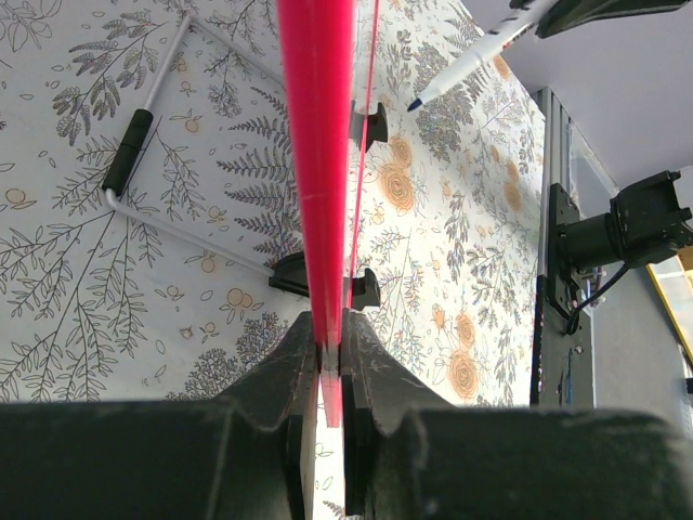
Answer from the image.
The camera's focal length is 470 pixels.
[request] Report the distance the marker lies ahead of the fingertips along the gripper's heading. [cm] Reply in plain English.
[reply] 10.7 cm along the approach axis.
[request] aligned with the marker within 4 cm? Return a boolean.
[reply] False
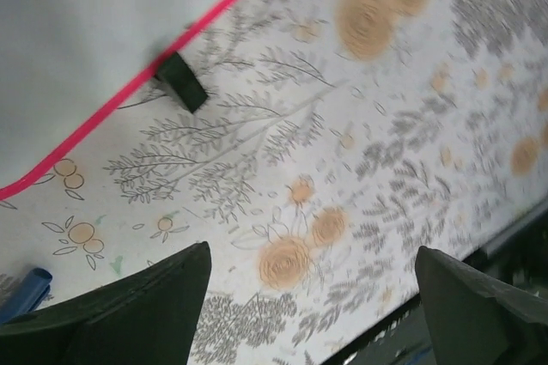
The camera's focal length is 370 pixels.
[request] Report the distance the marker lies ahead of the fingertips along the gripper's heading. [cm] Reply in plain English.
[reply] 1.0 cm along the approach axis.
